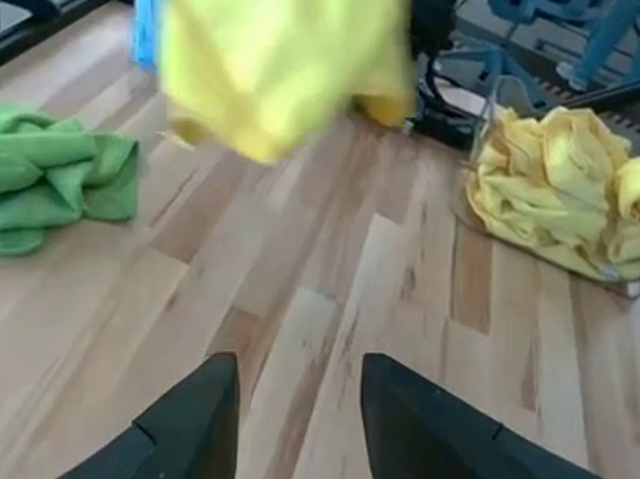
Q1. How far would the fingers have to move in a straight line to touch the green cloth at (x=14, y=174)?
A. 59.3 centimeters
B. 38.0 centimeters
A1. B

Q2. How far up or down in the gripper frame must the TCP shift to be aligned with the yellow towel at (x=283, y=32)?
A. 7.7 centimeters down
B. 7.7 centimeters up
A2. B

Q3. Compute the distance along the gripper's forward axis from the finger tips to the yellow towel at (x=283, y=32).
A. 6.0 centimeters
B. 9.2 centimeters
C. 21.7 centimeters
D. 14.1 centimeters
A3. C

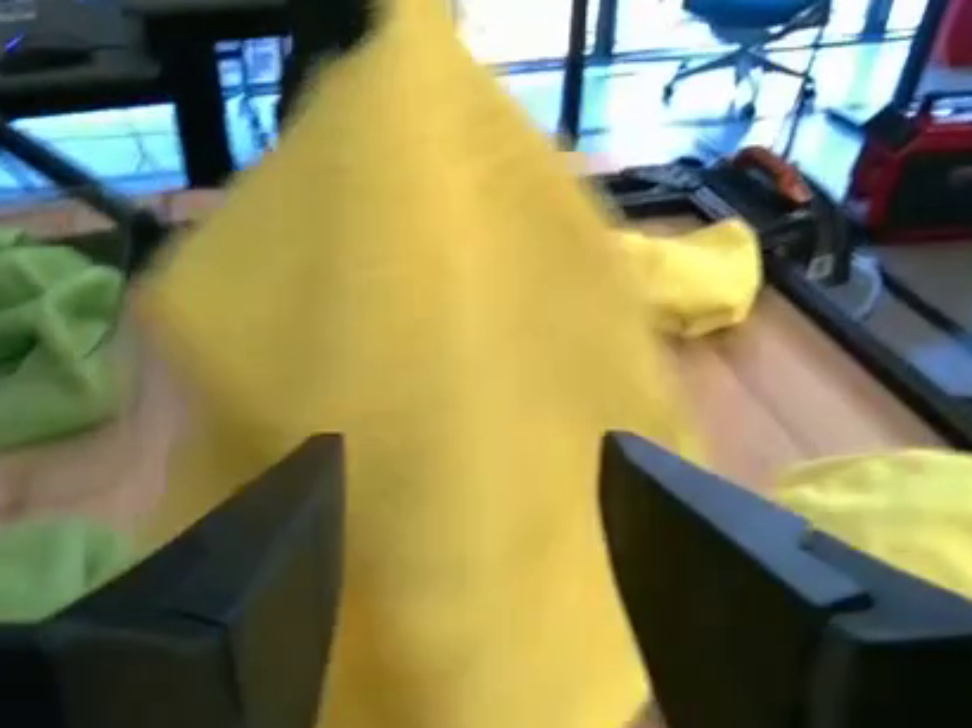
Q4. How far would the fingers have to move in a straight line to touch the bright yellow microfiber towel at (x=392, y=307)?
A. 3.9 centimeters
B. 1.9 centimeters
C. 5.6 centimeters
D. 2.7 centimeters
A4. A

